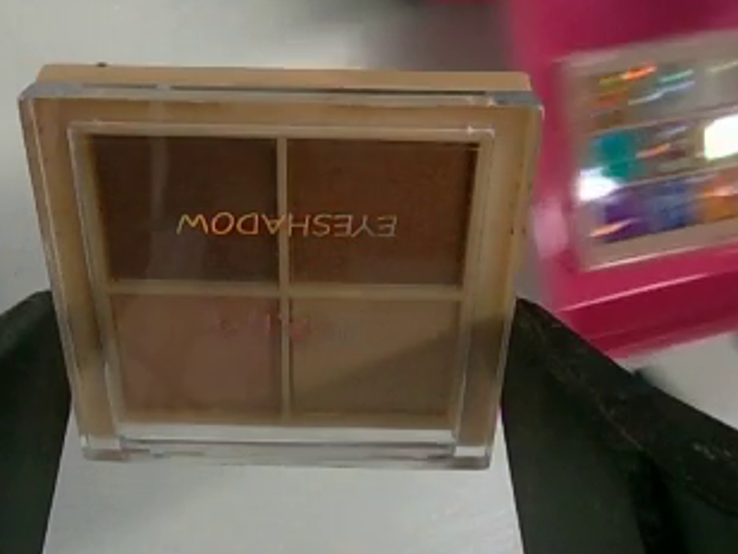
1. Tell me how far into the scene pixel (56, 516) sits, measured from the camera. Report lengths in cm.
34.8 cm
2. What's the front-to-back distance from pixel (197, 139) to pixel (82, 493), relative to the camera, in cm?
23.3 cm
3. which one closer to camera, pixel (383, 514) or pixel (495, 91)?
pixel (495, 91)
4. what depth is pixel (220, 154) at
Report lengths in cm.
11.7 cm
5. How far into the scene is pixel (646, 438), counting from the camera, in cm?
9.0 cm
